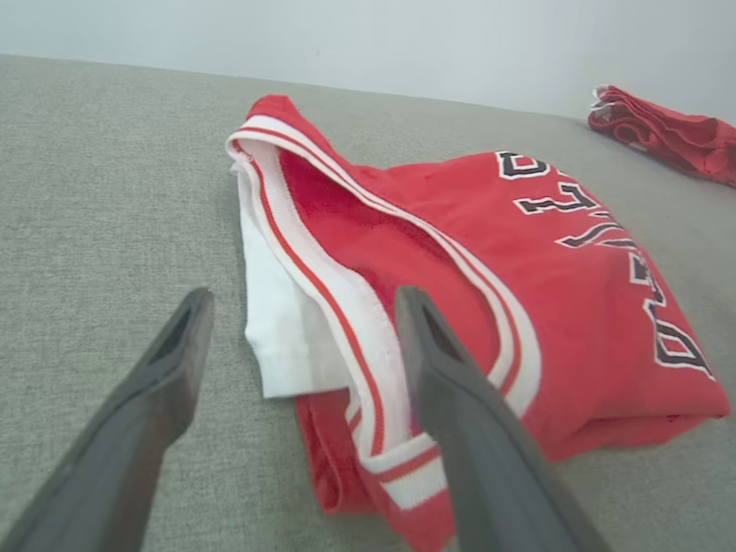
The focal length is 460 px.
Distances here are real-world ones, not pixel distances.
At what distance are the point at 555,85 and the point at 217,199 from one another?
72.1 cm

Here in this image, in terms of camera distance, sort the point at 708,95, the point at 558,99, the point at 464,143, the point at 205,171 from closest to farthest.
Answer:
the point at 205,171
the point at 464,143
the point at 558,99
the point at 708,95

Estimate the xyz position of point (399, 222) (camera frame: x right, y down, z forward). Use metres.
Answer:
(0.014, -0.024, 0.208)

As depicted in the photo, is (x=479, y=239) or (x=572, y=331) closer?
(x=572, y=331)

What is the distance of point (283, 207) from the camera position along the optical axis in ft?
0.669

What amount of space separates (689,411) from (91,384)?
239 millimetres

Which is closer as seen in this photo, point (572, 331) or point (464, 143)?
point (572, 331)

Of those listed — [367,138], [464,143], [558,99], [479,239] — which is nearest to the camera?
[479,239]

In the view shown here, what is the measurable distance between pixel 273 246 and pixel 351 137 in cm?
17.6

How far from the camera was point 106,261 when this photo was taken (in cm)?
18.2

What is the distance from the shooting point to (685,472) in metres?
0.213

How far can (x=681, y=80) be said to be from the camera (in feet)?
2.853

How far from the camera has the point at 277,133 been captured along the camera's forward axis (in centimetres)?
19.9

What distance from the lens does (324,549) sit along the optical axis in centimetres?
14.1

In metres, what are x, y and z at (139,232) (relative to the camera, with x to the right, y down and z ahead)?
(-0.106, -0.021, 0.199)

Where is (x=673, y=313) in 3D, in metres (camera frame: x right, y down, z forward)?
(0.149, 0.018, 0.242)

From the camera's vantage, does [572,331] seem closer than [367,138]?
Yes

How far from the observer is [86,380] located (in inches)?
5.76

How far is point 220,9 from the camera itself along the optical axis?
535mm

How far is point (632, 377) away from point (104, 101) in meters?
0.334

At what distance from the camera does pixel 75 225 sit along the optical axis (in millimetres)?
190

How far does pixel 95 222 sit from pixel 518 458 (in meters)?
0.201

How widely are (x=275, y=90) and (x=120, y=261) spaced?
259 mm
